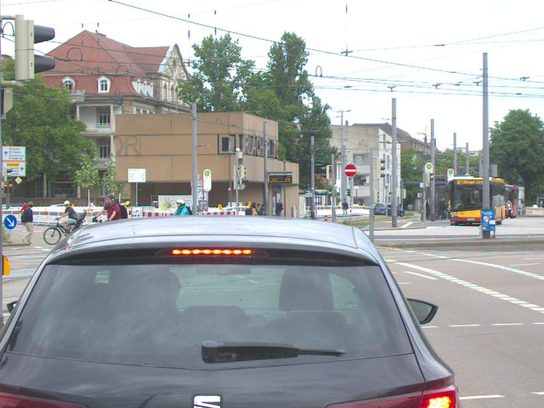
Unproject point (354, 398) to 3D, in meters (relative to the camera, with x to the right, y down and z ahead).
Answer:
(0.24, 0.56, 4.19)

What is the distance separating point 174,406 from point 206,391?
14cm

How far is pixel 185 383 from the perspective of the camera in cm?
430

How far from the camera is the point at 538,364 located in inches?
568

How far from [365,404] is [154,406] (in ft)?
1.99

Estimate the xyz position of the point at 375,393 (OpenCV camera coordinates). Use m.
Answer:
(0.30, 0.55, 4.24)

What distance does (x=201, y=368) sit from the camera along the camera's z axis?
4.18 metres

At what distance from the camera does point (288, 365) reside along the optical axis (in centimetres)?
442

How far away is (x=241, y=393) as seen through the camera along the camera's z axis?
13.7ft

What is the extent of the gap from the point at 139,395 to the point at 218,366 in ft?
0.79

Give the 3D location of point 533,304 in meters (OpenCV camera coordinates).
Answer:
(4.09, 1.56, 22.84)

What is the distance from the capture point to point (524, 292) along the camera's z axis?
25.8 m

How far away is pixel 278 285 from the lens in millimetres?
4745

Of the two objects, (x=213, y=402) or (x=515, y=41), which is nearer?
(x=213, y=402)

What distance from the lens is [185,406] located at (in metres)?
4.23

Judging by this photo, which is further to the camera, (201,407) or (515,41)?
(515,41)

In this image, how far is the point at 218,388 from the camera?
4.22m

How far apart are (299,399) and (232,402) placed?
0.19m

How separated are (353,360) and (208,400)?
1.44 feet

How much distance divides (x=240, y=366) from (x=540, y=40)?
3281cm
